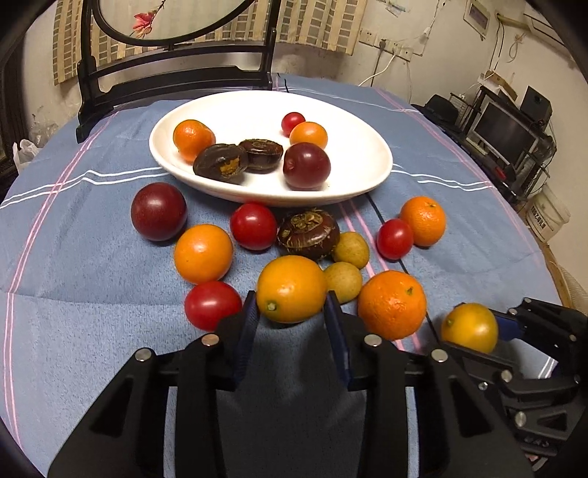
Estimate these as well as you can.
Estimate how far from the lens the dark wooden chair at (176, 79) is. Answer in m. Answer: 0.283 m
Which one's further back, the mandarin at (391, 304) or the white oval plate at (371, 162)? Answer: the white oval plate
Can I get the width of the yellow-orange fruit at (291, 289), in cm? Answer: 3.5 cm
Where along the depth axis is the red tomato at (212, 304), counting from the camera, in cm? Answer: 10.2 cm
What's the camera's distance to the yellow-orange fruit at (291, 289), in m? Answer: 0.101 m
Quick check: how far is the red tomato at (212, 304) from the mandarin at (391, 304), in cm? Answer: 9.3 cm
